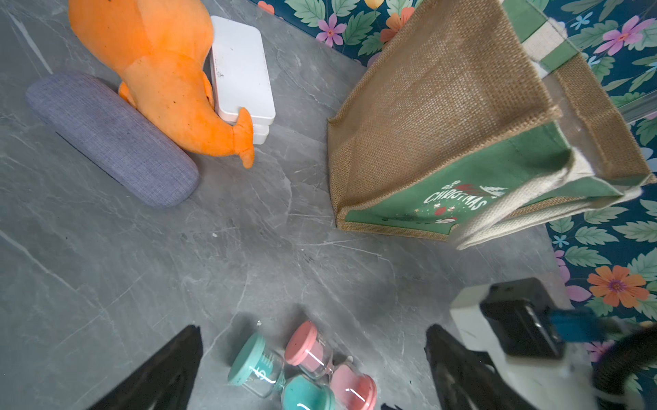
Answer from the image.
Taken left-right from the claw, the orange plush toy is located 6.3 inches to the left.
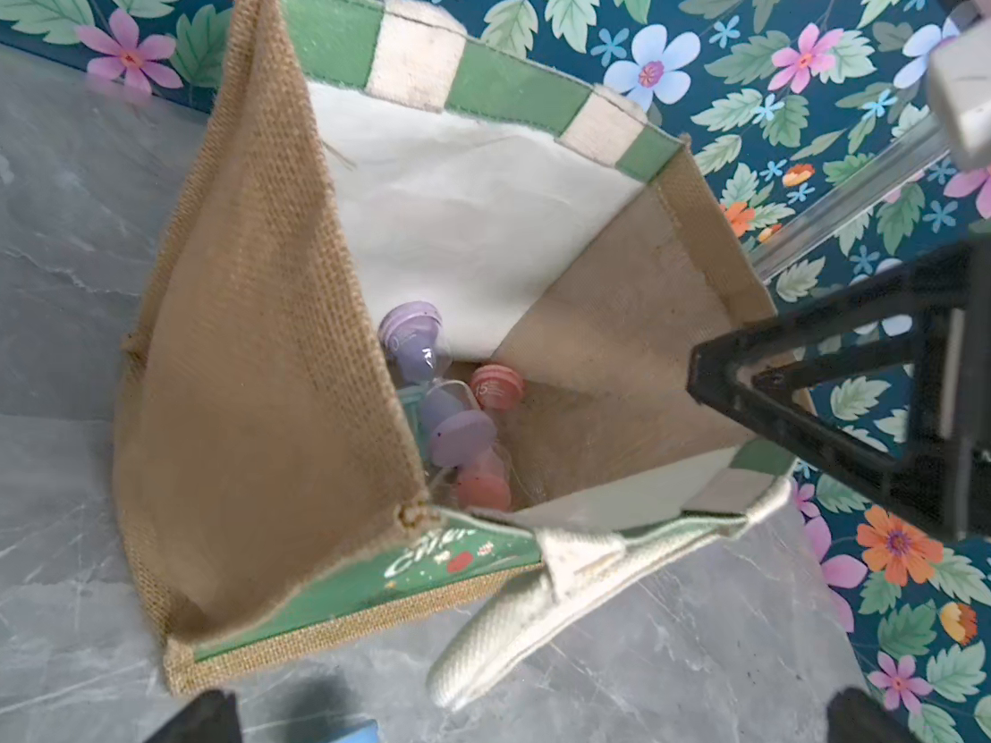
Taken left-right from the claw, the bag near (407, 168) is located 2.6 inches to the left.
